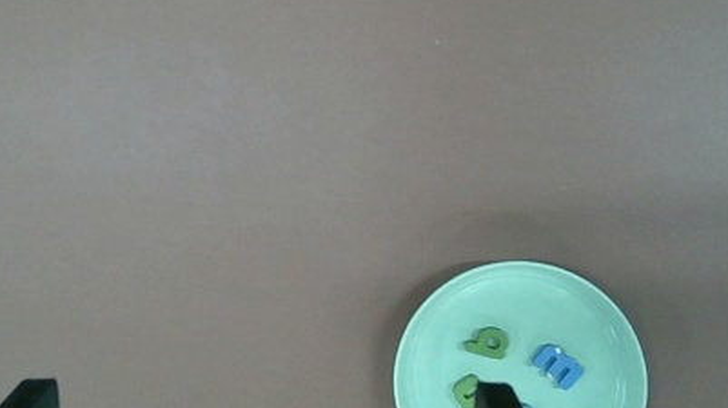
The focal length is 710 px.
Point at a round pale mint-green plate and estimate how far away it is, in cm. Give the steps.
Position in the image: (541, 303)
Endpoints: (394, 397), (640, 350)
Apparent span = √((640 − 394)² + (397 − 350)²) = 250 px
Actual span ≈ 20.0 cm
Distance = focal length × actual span ÷ apparent span = 710 × 20.0 ÷ 250 = 56.8 cm
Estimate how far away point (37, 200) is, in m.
0.630
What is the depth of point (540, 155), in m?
0.592
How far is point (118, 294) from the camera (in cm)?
62.3
